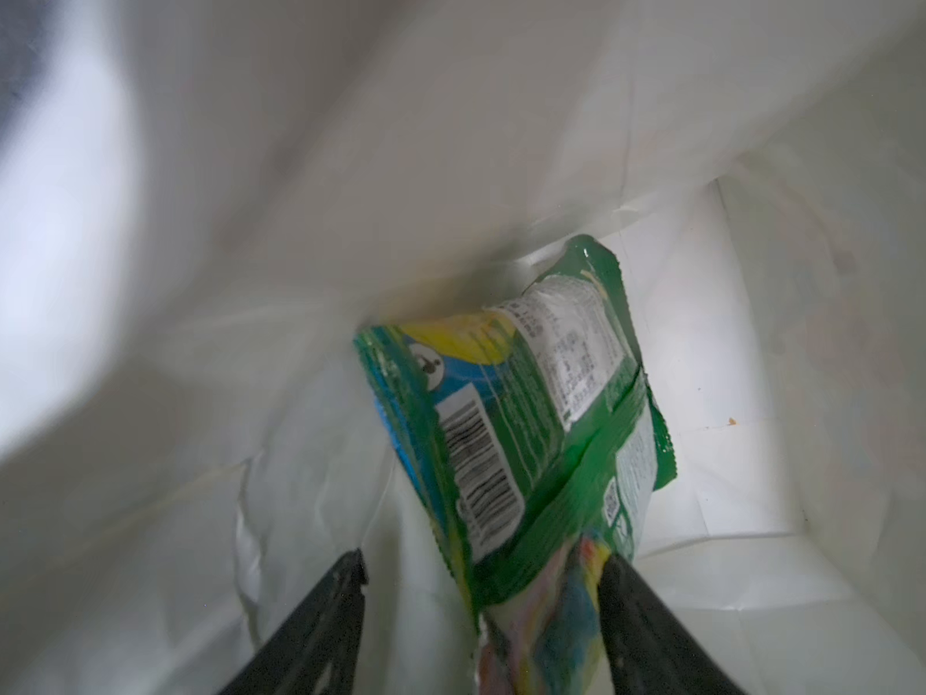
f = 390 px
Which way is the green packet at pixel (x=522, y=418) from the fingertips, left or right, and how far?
0.3 in to the right
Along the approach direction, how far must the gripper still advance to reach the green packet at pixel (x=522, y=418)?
0.5 in
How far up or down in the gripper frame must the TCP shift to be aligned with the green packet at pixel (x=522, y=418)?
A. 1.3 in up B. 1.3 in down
A
